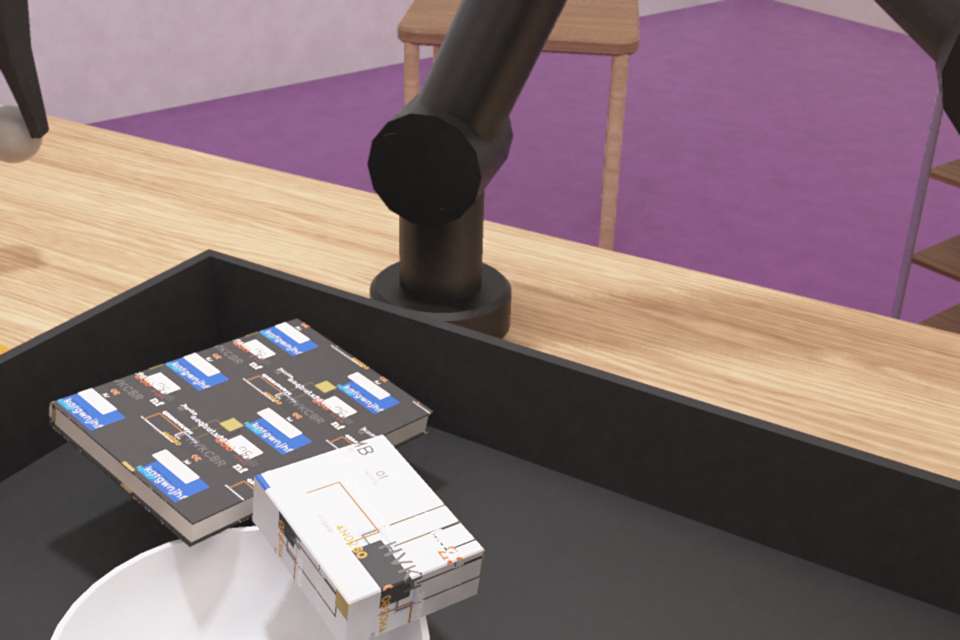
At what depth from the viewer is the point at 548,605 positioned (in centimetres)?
62.8

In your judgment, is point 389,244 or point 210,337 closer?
point 210,337

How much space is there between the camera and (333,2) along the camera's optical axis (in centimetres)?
341.0

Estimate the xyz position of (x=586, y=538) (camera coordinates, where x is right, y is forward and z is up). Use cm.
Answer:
(5.8, 67.7, -12.0)

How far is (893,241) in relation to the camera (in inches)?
101.51

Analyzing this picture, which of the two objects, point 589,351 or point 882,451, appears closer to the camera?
point 882,451

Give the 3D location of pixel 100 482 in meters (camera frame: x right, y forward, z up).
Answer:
(-0.218, 0.711, -0.094)

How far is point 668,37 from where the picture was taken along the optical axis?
3967 millimetres

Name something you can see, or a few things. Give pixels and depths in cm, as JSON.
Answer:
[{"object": "book", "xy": [231, 423], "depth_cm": 65.5}]

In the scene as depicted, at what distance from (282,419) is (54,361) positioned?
154mm

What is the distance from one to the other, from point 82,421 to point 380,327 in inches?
7.82

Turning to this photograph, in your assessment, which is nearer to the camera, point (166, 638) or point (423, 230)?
point (166, 638)

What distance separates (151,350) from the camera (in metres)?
0.79

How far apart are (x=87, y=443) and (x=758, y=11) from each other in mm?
4021

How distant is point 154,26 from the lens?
3106 mm

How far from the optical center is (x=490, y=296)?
2.831 ft

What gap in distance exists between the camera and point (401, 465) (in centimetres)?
59.1

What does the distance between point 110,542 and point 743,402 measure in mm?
406
